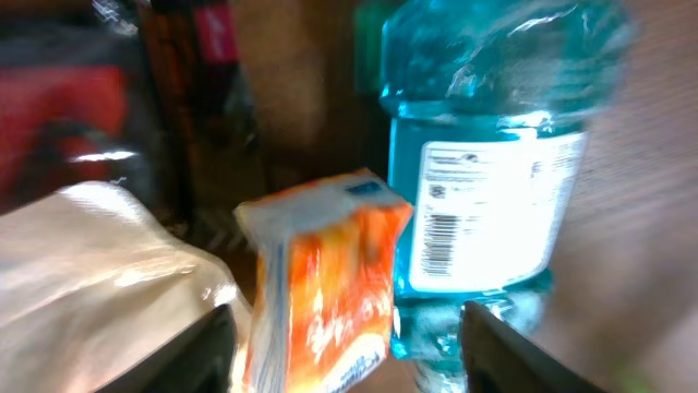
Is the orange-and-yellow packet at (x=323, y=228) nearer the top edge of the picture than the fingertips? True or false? true
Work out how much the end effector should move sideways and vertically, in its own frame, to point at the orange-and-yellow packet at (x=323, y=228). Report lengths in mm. left by 6 mm; up by 23 mm
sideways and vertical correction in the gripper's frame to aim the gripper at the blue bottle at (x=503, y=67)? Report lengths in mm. right by 46 mm; up by 61 mm
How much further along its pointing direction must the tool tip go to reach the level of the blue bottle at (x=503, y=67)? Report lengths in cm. 3.9 cm
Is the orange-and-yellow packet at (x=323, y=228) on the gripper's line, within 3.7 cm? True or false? true
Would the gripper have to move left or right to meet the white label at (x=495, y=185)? right
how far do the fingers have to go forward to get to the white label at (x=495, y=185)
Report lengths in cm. 3.6 cm
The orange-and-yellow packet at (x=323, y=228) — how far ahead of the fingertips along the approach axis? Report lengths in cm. 1.1 cm
